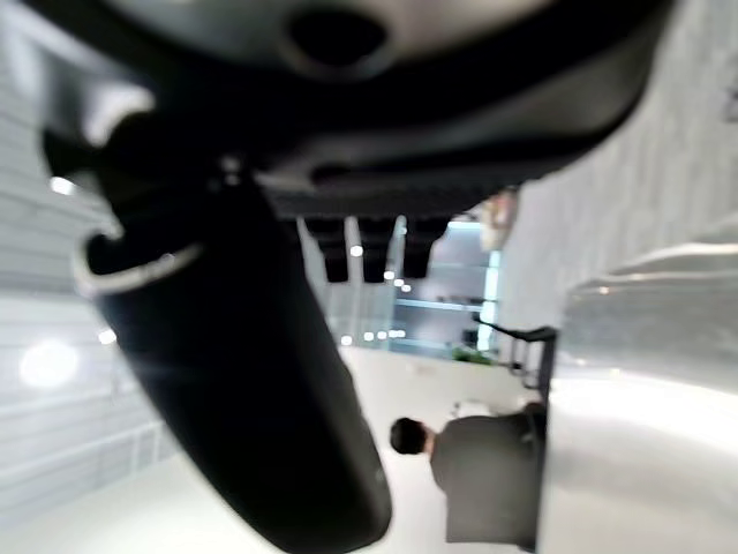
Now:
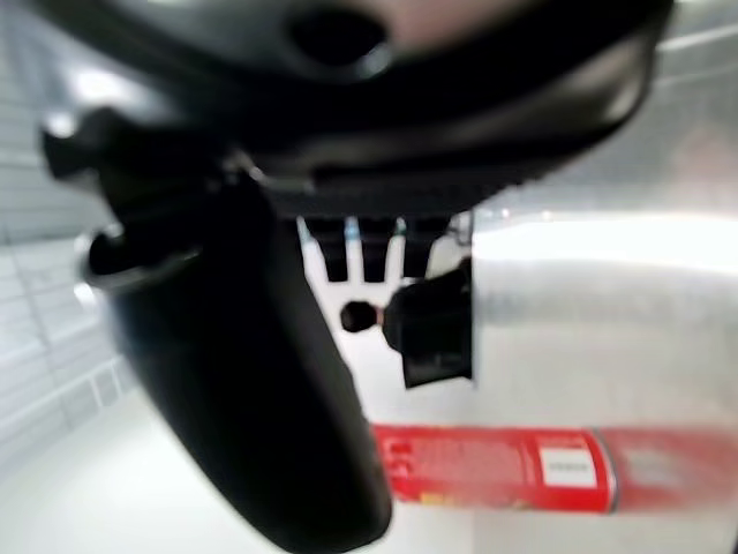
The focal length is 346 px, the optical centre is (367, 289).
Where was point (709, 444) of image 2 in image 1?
out of view
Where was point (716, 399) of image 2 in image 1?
out of view
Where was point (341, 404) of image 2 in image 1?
on the gripper
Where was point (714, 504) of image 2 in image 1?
out of view
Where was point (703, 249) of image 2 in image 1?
out of view
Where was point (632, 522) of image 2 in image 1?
out of view
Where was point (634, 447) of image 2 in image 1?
out of view
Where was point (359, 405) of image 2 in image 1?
on the gripper
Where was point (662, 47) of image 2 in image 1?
out of view
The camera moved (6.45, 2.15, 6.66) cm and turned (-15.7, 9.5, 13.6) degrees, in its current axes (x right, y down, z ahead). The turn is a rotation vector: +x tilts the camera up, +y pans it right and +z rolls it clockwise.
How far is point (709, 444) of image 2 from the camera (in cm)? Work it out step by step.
In image 1: out of view, so can't triangulate
Depth by eye ~ 15.2 cm
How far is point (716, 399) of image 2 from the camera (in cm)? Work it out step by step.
In image 1: out of view, so can't triangulate
Depth by eye ~ 14.6 cm
